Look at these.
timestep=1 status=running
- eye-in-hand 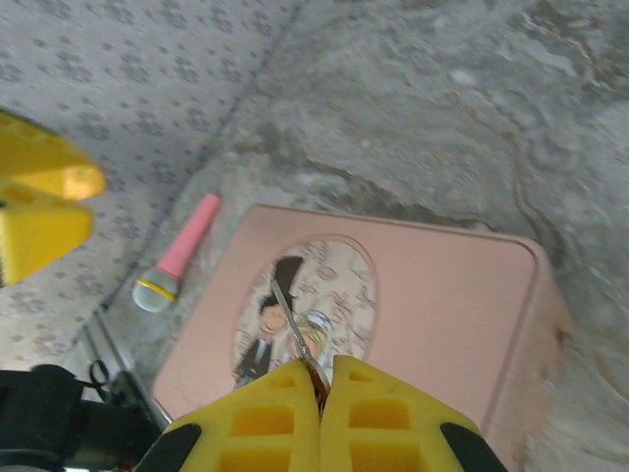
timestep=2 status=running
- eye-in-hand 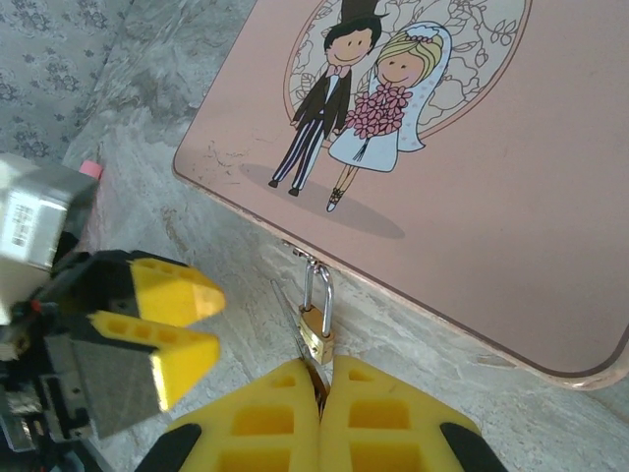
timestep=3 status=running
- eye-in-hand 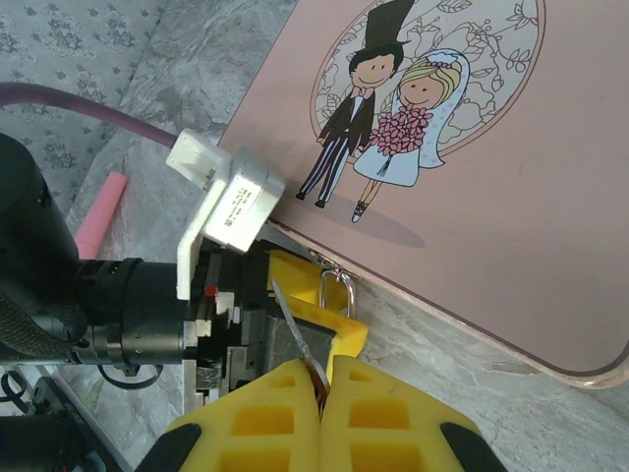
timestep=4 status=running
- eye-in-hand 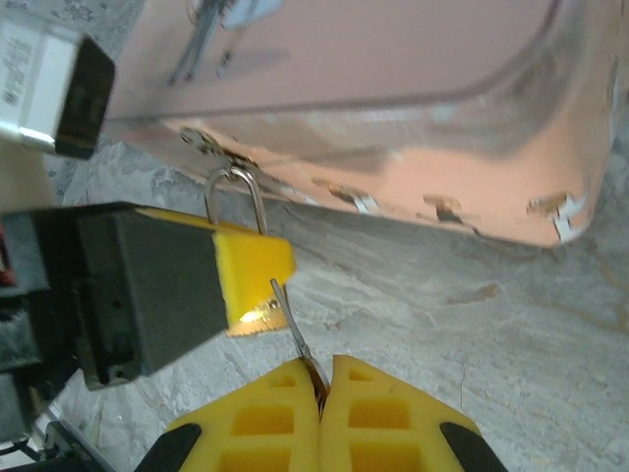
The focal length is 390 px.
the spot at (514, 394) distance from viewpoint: 154 mm
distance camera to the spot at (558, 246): 153 mm
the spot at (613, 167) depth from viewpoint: 146 mm
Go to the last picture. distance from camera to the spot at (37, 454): 418 mm
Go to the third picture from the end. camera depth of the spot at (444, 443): 57 mm
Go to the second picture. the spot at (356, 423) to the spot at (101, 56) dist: 719 mm
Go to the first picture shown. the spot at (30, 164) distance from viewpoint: 197 mm
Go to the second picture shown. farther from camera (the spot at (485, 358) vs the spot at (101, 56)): The spot at (101, 56)
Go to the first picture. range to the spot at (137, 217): 653 mm
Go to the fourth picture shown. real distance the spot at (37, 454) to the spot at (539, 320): 518 mm
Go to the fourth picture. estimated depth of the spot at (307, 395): 73 mm
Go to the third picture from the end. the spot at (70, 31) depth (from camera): 572 mm
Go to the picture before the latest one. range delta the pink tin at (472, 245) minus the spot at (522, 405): -49 mm
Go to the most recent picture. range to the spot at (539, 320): 153 mm
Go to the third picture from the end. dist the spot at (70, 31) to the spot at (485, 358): 699 mm
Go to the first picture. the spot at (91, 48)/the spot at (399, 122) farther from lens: The spot at (91, 48)
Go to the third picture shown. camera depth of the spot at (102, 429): 368 mm
